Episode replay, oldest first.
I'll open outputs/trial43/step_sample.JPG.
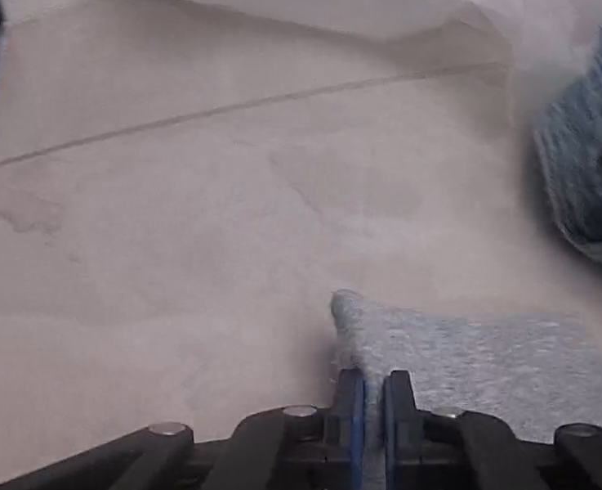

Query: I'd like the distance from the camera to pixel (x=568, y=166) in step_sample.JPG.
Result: ~220 mm
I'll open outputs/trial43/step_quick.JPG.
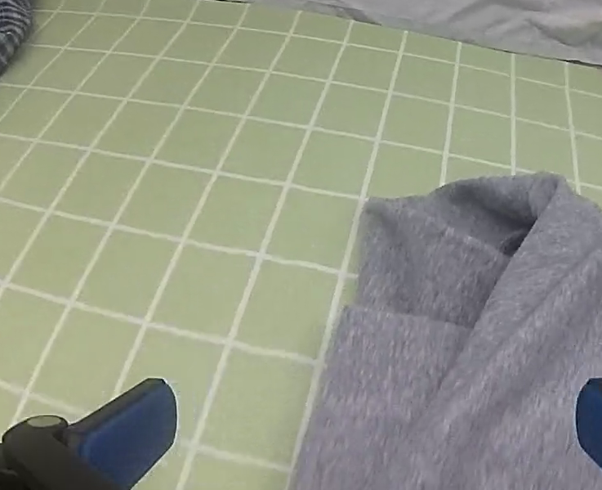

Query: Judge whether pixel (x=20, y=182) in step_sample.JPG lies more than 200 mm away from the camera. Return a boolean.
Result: true
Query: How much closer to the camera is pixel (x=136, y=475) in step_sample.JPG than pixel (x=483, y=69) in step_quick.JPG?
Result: 298 mm
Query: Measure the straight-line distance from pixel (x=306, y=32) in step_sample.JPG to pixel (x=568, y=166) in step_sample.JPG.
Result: ~174 mm
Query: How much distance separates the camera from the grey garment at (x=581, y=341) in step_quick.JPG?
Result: ~204 mm
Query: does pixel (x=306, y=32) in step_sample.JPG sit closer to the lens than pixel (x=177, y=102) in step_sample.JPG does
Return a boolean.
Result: false
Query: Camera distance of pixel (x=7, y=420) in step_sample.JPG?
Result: ~177 mm
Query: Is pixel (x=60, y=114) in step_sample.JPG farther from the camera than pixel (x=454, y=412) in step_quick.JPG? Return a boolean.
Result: true
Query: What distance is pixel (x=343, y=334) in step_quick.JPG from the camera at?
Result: ~233 mm
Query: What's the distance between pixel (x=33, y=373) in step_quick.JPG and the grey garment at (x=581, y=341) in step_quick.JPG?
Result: ~220 mm
